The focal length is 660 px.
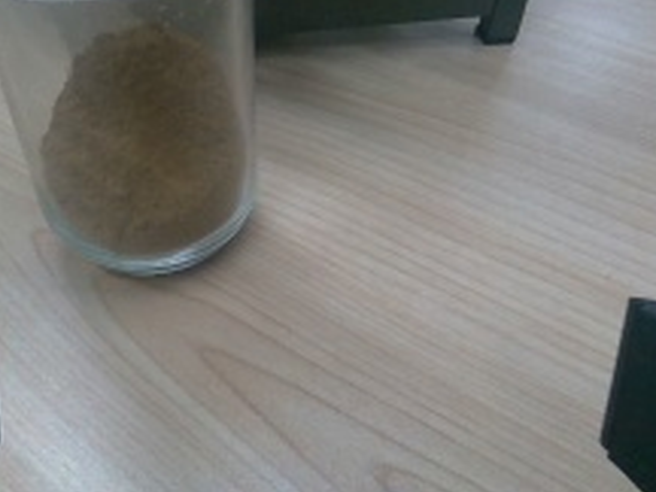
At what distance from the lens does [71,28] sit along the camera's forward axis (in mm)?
113

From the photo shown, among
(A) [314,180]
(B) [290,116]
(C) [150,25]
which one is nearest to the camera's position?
(C) [150,25]

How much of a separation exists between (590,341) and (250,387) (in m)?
0.08

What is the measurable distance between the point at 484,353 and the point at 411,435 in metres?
0.03

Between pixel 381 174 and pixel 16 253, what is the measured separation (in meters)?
0.11

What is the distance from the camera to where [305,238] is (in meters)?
0.18

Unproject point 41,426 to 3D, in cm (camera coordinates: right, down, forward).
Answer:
(-6.1, 3.8, 13.2)

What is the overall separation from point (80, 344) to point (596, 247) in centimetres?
13.4

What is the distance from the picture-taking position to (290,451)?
0.436ft

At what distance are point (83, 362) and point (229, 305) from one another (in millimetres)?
37

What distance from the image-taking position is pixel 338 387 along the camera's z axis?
145 millimetres

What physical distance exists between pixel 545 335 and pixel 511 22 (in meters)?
0.14

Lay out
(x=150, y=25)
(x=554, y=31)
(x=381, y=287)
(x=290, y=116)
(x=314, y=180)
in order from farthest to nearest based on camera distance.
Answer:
(x=554, y=31)
(x=290, y=116)
(x=314, y=180)
(x=381, y=287)
(x=150, y=25)

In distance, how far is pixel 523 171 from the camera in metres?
0.21

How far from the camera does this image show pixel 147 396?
0.458ft

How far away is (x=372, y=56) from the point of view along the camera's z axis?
25.4 cm

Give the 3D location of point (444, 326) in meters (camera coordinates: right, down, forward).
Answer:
(0.027, 0.019, 0.160)

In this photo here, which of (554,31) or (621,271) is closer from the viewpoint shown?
(621,271)

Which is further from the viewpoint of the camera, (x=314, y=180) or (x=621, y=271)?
(x=314, y=180)

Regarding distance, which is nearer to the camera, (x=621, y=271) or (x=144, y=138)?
(x=144, y=138)

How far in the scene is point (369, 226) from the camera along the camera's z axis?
184mm

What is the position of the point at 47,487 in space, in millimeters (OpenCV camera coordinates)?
(-55, 48, 122)

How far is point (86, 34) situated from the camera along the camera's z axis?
4.51 inches
